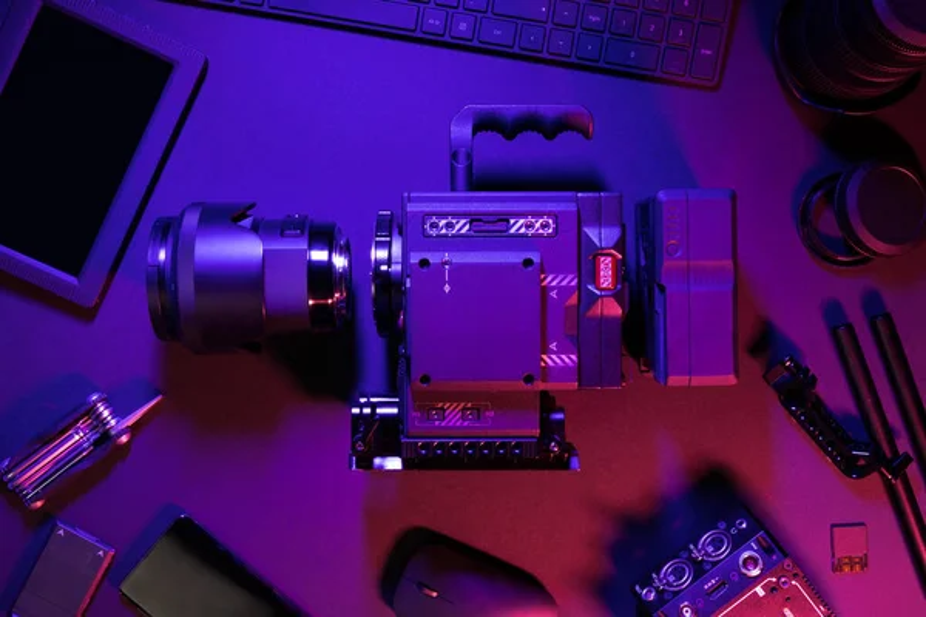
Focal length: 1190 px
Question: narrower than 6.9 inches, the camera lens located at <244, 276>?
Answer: Yes.

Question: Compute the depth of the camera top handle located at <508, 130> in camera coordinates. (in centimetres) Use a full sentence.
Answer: From where the picture was taken, the camera top handle located at <508, 130> is about 63.3 centimetres away.

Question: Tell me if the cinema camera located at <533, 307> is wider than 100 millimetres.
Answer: Yes.

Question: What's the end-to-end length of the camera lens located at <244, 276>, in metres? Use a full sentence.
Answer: The span of the camera lens located at <244, 276> along its longest direction is 0.103 metres.

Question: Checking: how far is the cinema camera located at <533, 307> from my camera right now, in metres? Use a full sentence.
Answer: From where the picture was taken, the cinema camera located at <533, 307> is about 0.588 metres away.

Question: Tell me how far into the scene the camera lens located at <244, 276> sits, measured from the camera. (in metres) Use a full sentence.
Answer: The camera is separated from the camera lens located at <244, 276> by 0.606 metres.

